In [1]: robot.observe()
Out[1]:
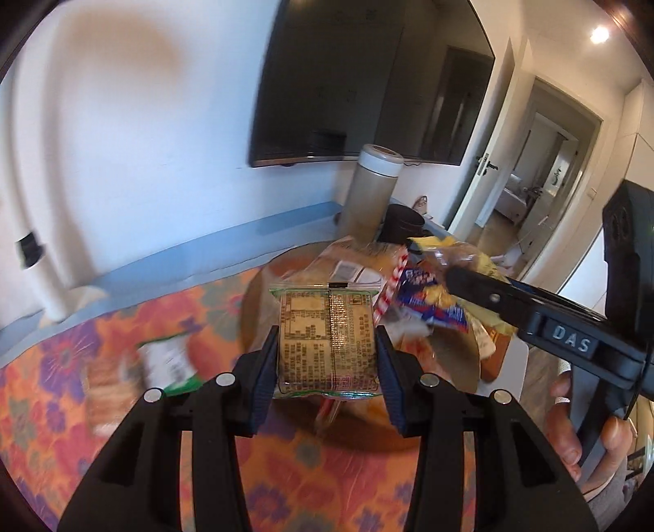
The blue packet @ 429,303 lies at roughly 0.24 meters from the camera.
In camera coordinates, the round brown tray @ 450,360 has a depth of 0.23 meters.
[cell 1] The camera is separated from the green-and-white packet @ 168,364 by 0.20 meters.
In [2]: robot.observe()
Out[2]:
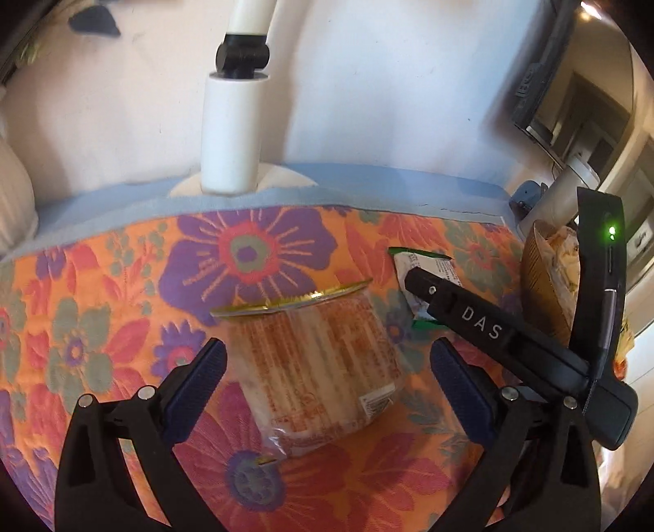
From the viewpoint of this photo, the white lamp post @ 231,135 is 0.14 meters away.
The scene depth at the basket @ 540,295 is 0.16 meters.
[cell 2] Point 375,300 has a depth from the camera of 0.17 meters.
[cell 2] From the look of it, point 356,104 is 0.23 meters from the camera.
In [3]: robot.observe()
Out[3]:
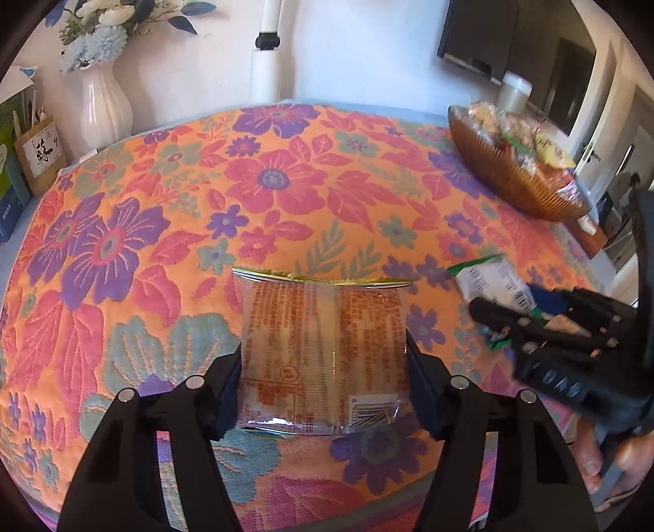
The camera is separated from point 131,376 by 0.10 meters.
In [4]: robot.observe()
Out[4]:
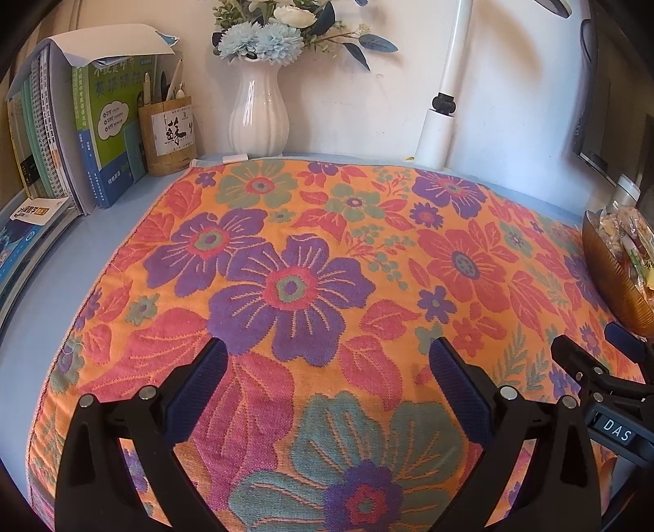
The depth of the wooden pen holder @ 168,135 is 0.28 meters.
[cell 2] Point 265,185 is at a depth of 0.20 meters.
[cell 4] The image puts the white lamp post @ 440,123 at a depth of 0.28 meters.
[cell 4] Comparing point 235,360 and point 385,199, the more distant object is point 385,199.
